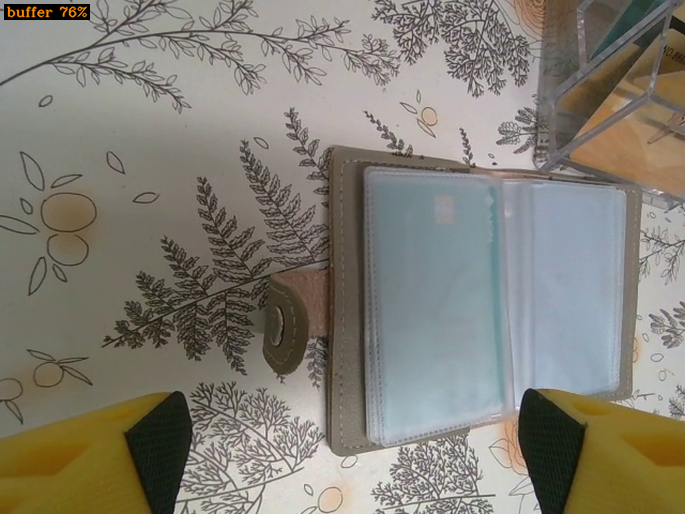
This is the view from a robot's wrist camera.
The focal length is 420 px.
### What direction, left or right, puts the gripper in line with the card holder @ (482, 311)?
right

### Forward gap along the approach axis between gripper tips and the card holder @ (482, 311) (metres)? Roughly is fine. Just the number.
0.06

